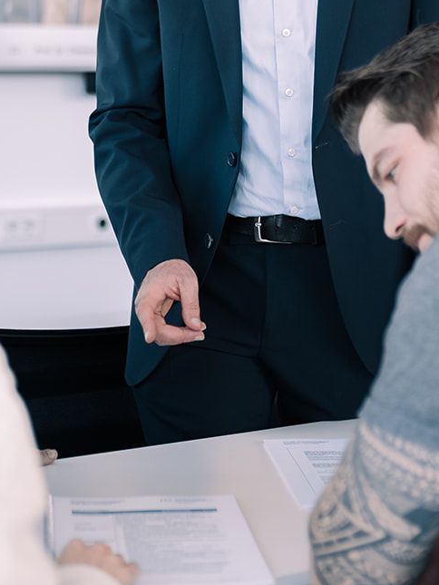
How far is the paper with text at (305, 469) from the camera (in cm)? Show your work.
Opposite edges: (263, 443), (347, 443)
Physical size ≈ 12.0 cm
Size in the image = 347 - 263 = 84 px
Focal length ≈ 1120 px
Depth = focal length × physical size / size in the image = 1120 × 12.0 / 84 = 160.0 cm
